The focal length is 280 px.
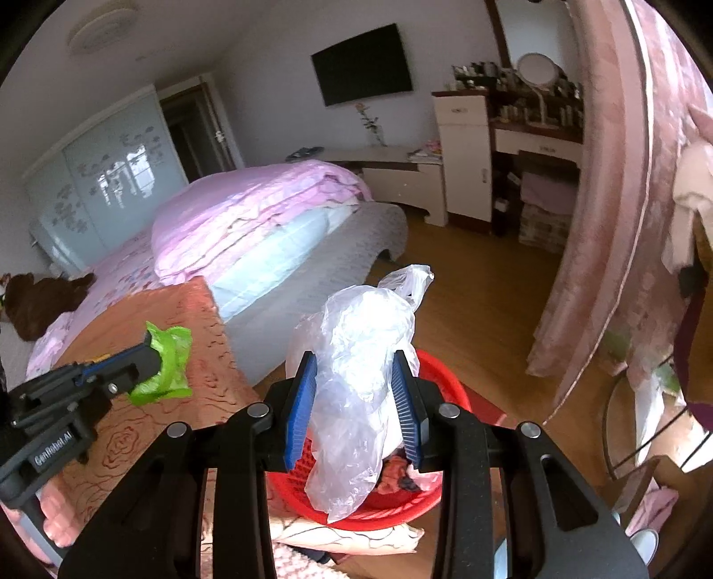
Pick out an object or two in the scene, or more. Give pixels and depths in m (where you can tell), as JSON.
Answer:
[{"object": "green wrapper", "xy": [166, 361], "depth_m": 0.138}, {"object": "clear plastic bag", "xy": [356, 356]}]

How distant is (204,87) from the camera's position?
280.3 centimetres

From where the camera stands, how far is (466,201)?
4.487 feet

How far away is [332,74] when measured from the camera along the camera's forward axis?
5.594 feet

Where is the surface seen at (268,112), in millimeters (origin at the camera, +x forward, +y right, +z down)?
(2664, -1024, -2181)

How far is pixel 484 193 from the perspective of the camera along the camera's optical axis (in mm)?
1254

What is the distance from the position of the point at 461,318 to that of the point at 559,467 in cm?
103.8

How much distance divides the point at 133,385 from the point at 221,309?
2.761 ft

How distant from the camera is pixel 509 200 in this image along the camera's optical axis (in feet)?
4.13

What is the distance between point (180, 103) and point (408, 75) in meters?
3.60

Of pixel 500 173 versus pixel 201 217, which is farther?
pixel 500 173

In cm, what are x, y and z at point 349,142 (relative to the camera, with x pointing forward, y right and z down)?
(220.1, -4.4, -135.4)

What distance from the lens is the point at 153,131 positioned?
7.951ft

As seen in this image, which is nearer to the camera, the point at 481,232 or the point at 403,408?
the point at 403,408

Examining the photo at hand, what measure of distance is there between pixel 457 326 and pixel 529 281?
0.44m

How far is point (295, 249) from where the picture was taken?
1015mm

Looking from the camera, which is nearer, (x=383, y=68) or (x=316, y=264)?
(x=316, y=264)

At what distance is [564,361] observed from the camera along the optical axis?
57.9 cm
